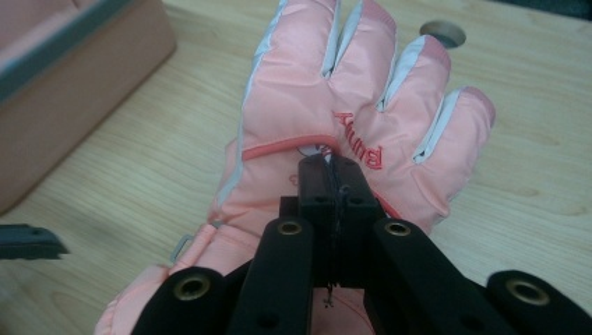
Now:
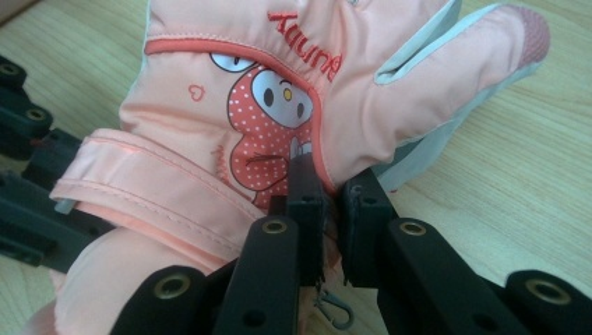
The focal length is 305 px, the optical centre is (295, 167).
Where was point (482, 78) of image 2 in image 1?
moved
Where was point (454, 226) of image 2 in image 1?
hidden
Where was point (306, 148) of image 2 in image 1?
hidden
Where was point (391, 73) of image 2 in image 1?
moved
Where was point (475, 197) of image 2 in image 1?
hidden
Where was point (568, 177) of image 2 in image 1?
[460, 223]
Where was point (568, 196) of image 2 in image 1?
[461, 235]
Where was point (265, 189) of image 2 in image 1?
hidden
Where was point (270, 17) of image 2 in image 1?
moved
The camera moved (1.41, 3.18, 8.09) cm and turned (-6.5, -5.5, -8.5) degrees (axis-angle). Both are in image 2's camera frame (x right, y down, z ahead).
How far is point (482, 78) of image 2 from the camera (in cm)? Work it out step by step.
In image 1: it moved, so can't triangulate
Depth by eye ≈ 7.6 cm
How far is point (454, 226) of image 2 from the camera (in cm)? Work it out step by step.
In image 1: hidden, so can't triangulate
Depth by eye ≈ 13.2 cm
